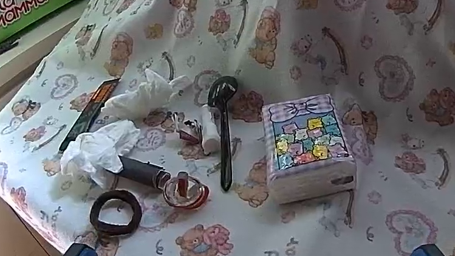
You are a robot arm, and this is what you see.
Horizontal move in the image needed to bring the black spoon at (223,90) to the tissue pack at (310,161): right.
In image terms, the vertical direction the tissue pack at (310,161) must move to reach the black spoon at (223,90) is up.
